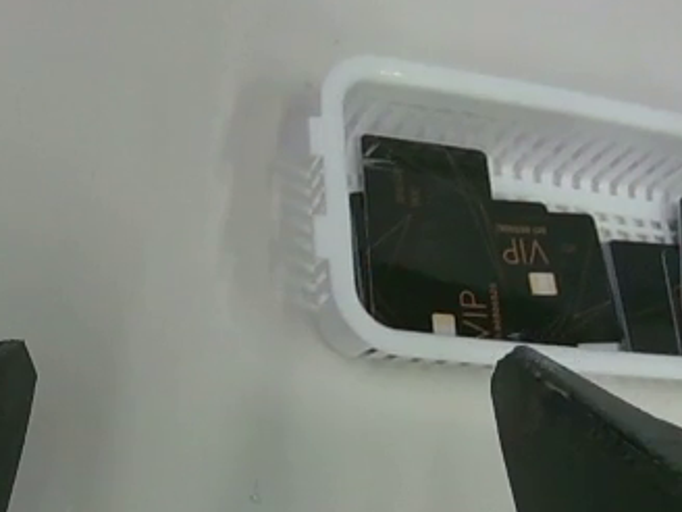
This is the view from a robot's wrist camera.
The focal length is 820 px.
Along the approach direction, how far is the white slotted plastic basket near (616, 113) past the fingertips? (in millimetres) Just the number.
161
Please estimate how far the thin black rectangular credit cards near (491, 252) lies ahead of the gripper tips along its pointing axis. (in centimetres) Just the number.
11.7
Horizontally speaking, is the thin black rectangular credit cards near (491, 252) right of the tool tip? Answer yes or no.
Yes
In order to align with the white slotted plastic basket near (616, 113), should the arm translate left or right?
right
